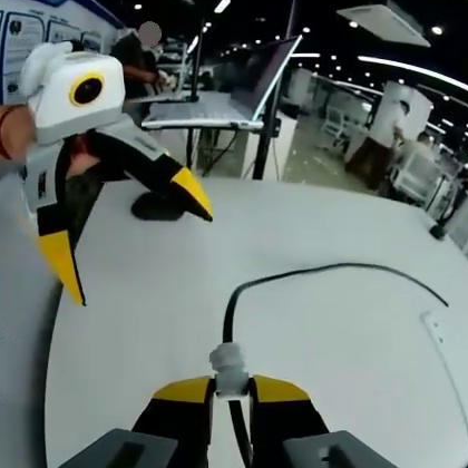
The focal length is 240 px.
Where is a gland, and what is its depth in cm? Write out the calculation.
Pixel: (230, 371)
Opposite edges: (215, 373), (245, 366)
Span in pixels = sqrt((245 - 215)**2 + (373 - 366)**2) = 31 px
True span ~ 1.5 cm
Depth = focal length * true span / span in pixels = 240 * 1.5 / 31 = 11.6 cm
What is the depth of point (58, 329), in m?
0.231
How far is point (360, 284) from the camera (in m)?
0.355
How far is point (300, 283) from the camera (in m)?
0.339
